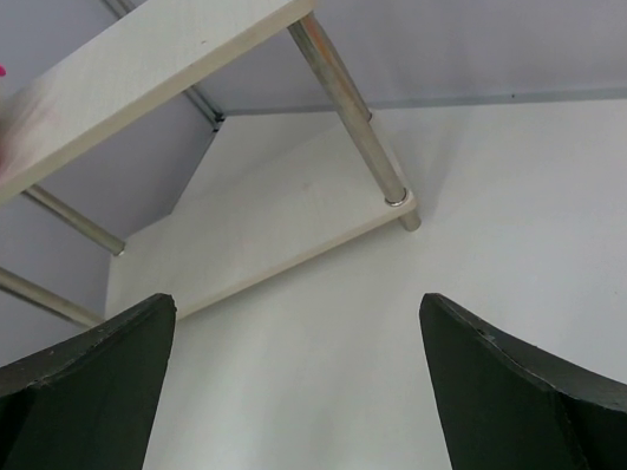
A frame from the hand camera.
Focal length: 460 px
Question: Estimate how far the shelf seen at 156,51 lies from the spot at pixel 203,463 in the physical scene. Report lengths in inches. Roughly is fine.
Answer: Roughly 19 inches.

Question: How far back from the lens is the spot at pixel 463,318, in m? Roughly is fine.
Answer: Looks like 0.12 meters.

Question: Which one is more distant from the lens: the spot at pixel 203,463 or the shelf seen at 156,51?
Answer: the spot at pixel 203,463

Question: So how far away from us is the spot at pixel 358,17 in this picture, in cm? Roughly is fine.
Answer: 66 centimeters.

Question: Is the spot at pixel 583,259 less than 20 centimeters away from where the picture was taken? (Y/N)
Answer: N

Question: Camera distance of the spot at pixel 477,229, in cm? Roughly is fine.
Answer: 57 centimeters.

